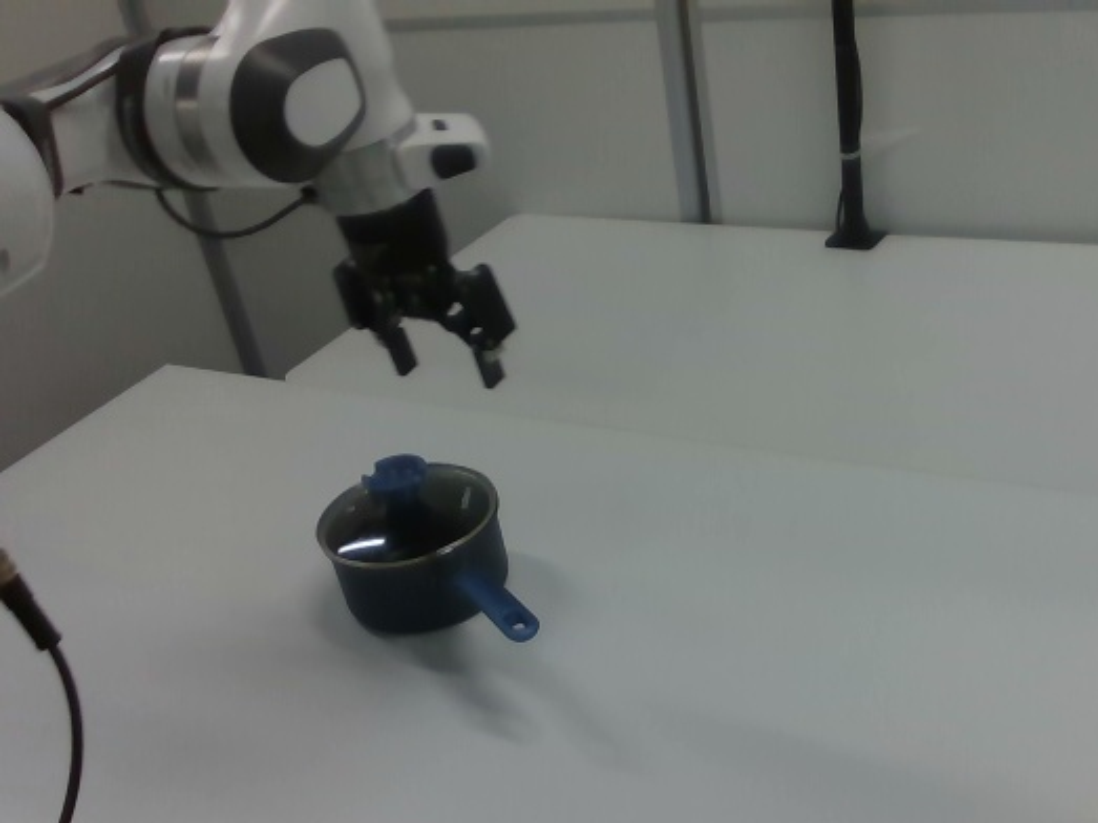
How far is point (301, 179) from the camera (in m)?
0.829
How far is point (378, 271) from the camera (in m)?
0.952
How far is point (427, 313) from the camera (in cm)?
98.8
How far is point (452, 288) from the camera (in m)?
0.989
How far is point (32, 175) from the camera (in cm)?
64.2
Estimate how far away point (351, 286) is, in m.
1.019
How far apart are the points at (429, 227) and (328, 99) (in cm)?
14.8
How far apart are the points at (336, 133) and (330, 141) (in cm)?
0.9
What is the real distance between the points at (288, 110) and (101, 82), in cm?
13.2
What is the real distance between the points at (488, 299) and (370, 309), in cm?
14.0
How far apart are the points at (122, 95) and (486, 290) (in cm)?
27.8
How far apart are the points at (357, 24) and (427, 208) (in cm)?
14.1
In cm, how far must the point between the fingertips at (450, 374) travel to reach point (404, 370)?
4.4
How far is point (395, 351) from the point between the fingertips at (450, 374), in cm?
4.9
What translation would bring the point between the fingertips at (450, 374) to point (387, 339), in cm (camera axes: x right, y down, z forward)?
-5.1, -2.9, -0.3
